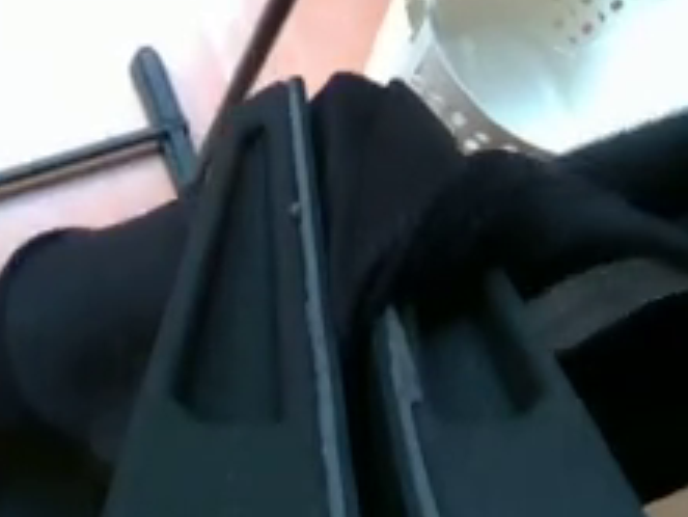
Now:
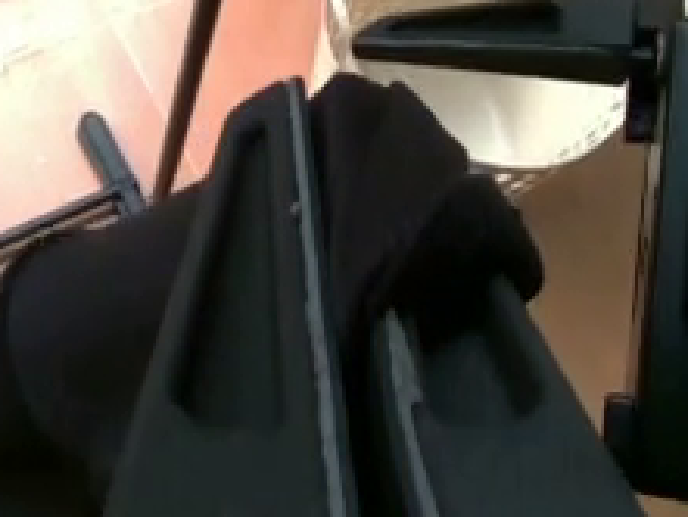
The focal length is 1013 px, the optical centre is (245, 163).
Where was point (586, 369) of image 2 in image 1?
hidden
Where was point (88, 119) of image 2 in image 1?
[144, 53]
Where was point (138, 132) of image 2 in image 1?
[193, 72]
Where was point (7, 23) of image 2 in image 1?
out of view
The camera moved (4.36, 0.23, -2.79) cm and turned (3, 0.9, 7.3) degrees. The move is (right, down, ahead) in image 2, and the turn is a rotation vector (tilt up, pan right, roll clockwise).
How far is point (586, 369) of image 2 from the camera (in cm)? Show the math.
Match in image 1: hidden, so can't triangulate
Estimated depth ≈ 131.8 cm
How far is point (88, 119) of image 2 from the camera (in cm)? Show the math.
Match in image 1: (144, 53)
Lens distortion: small
Without the rotation = (144, 53) rotated by (-3, -0.9, -7.3) degrees = (119, 121)
Parallax in x = 119 - 88 = 31 px
Pixels from centre = 119 - 245 = -126 px
Depth = (focal length · move right - pixels from centre · move ahead) / parallax = (1013 · 4.36 - (-126) · (-2.79)) / 31 = (4416.68 - 351.54) / 31 = 4065.14 / 31 = 131.1 cm
